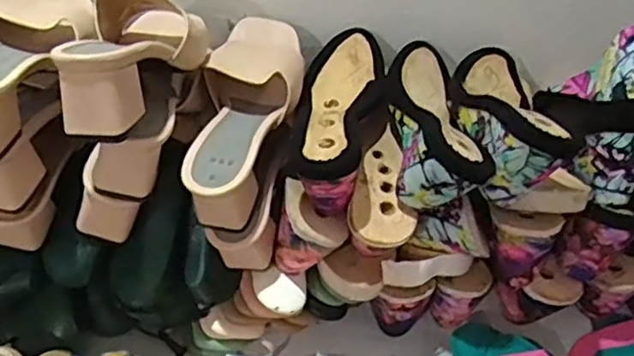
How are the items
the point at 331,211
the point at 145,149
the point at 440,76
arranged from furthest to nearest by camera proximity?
the point at 440,76 → the point at 331,211 → the point at 145,149

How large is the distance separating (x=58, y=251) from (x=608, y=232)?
501 millimetres

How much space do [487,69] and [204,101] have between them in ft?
0.950

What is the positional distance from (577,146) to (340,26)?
0.287m

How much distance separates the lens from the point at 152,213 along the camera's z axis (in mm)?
592

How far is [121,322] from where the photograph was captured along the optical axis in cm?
64.3

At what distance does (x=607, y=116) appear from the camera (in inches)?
23.28

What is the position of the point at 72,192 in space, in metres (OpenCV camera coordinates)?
(-0.211, 0.012, 0.567)

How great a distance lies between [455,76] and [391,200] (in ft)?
0.540

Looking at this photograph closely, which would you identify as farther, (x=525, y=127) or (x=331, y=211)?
(x=331, y=211)

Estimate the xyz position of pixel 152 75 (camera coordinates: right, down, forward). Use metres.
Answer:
(-0.152, -0.095, 0.608)

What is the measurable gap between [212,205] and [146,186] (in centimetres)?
5.9

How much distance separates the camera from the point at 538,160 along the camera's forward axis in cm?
50.9

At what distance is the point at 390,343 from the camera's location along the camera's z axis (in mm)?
688

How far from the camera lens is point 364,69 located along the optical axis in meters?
0.664

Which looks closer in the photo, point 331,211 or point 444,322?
point 331,211

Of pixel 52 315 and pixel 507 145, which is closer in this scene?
pixel 507 145

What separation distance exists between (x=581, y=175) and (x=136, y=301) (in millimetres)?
439

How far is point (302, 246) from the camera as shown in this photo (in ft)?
1.883

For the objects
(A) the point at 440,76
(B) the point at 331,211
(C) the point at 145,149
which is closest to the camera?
(C) the point at 145,149

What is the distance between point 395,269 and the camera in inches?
23.72

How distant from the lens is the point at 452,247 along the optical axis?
596 millimetres

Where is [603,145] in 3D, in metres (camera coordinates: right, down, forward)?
(0.262, -0.029, 0.600)
